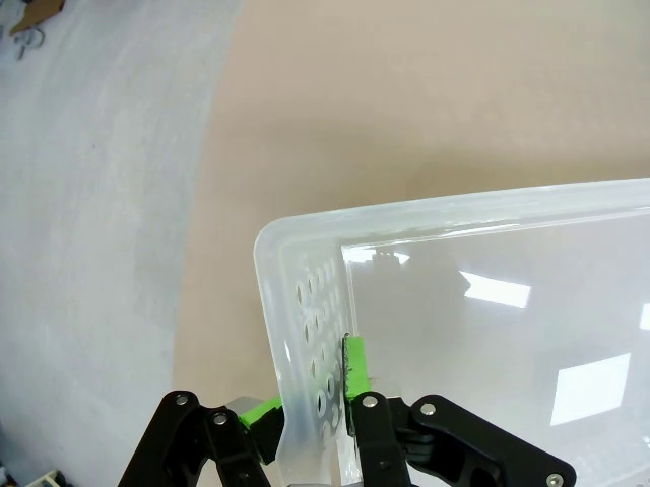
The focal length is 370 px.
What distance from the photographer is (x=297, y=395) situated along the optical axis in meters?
0.113

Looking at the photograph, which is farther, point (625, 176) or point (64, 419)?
point (64, 419)

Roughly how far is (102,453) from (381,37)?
1.627m

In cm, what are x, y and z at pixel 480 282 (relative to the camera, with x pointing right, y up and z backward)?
(8.6, -1.6, -18.0)

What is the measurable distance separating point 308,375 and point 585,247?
6.56 inches

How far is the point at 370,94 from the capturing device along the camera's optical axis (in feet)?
0.644

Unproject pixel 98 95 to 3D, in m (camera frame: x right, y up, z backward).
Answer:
(-0.764, 0.543, -1.047)

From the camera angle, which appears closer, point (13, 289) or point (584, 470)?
point (584, 470)

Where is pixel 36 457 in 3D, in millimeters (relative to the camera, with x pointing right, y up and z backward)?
(-1463, -1071, -1287)

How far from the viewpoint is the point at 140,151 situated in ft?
3.351

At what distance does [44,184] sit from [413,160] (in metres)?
1.445

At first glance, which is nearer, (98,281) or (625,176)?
(625,176)

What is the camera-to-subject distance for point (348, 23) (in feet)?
0.637

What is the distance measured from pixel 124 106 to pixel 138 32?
0.908 feet

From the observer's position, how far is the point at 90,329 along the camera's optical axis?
3.619 ft

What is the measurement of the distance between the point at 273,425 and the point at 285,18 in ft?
0.733

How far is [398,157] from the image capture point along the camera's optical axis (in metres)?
0.196

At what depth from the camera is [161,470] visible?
3.14 inches

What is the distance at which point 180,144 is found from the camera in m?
0.993

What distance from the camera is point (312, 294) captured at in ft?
0.426

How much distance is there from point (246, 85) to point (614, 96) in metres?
0.239
